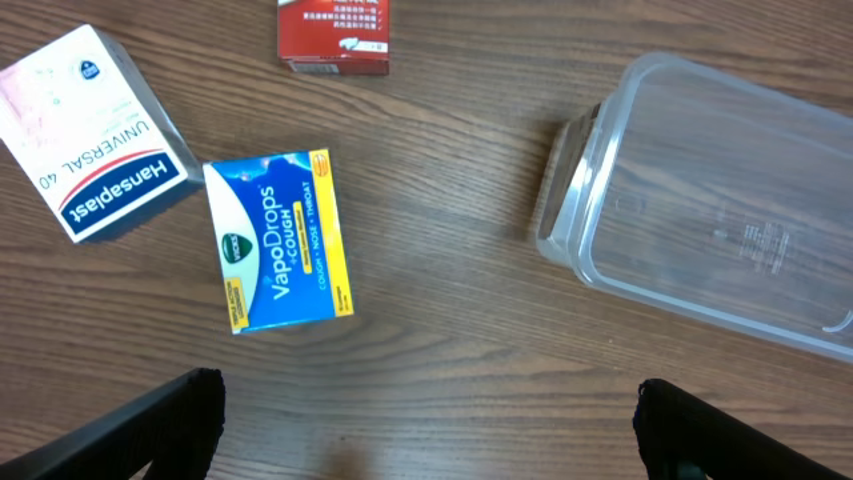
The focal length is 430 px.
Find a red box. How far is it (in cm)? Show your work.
Pixel: (333, 31)
Opposite edges: (279, 37), (388, 37)
Size in the image = 388 - 279 = 109 px
Physical size: about 6.9 cm
Distance = focal length * physical size / size in the image = 430 * 6.9 / 109 = 27.2 cm
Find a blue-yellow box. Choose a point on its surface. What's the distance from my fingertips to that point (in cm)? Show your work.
Where the fingertips would meet: at (423, 394), depth: about 9.5 cm
Blue-yellow box: at (271, 192), depth: about 27.9 cm
Forward = object depth - fingertip depth = 27.9 - 9.5 = 18.4 cm
Right of the fingertips: about -10.0 cm
Down from the fingertips: about -6.5 cm
Total distance = sqrt(forward^2 + right^2 + down^2) = sqrt(18.4^2 + (-10.0)^2 + (-6.5)^2) = 21.9 cm
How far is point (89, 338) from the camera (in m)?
0.298
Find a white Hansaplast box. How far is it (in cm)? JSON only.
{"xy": [89, 135], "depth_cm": 25.7}
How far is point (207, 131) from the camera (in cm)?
30.0
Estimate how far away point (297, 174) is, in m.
0.281
